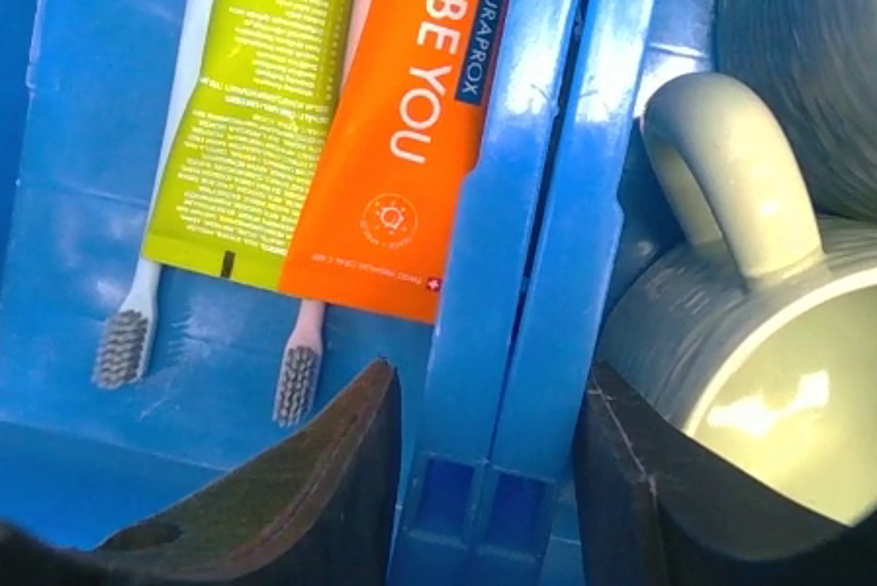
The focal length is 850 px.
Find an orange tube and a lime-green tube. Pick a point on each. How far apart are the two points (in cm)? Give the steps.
Orange tube: at (402, 146), depth ~ 20.8 cm
Lime-green tube: at (251, 134), depth ~ 21.0 cm
Offset in the image plane ~ 3.8 cm
Depth offset = 21.0 - 20.8 = 0.2 cm
Straight-line distance = sqrt(offset in the image plane**2 + depth offset**2) = sqrt(3.8**2 + 0.2**2) = 3.8 cm
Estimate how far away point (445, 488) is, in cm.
12.3
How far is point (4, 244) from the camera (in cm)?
22.8
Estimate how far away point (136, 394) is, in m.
0.234
